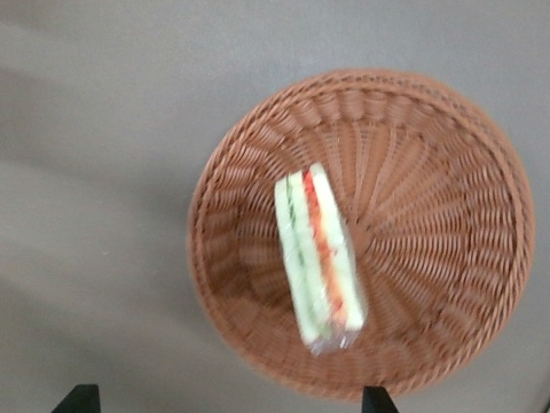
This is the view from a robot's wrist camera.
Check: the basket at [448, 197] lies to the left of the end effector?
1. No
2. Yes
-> 1
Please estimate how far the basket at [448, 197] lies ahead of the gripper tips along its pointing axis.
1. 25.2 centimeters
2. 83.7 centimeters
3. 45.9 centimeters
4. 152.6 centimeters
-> 1
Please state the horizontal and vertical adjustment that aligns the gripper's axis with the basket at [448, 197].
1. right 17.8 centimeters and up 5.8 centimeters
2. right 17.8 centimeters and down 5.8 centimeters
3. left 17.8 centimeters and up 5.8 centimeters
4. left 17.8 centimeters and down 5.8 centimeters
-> 1
